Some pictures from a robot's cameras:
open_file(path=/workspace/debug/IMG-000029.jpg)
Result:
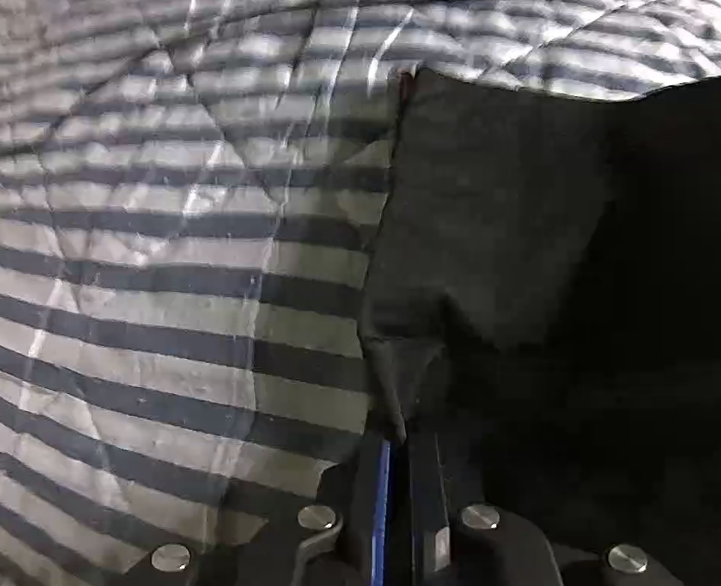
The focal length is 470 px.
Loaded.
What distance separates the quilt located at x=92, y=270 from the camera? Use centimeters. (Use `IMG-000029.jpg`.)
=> 17.6 cm
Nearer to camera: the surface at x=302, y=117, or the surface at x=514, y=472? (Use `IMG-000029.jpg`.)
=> the surface at x=514, y=472
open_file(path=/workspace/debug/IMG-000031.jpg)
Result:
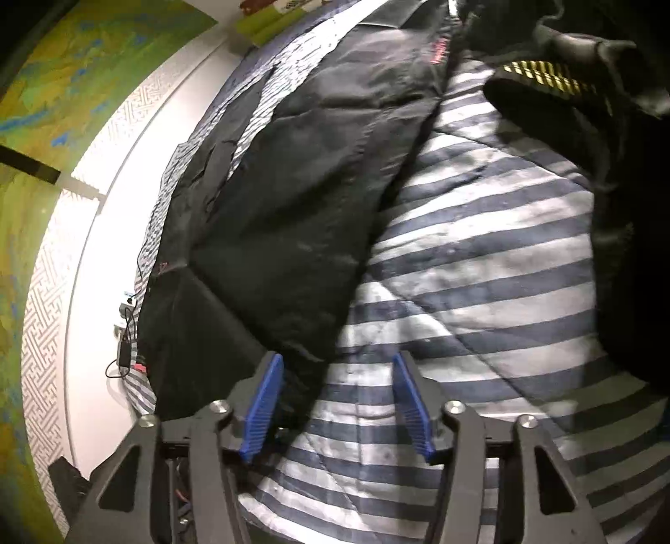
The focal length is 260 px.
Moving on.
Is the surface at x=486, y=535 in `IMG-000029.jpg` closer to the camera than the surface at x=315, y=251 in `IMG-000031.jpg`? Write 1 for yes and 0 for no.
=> 1
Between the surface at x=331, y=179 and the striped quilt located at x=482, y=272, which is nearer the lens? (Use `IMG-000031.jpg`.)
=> the striped quilt located at x=482, y=272
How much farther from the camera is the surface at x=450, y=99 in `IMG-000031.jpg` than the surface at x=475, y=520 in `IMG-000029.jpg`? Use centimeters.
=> 6.0 cm
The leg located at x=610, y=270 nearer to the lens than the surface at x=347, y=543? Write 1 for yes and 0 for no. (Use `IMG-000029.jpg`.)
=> 0
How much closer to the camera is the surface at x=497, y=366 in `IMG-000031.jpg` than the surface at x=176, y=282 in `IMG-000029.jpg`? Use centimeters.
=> 7.6 cm
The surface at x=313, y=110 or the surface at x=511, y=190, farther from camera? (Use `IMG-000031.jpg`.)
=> the surface at x=313, y=110
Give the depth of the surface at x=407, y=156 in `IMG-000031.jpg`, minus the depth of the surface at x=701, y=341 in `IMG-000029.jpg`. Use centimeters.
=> 4.6 cm
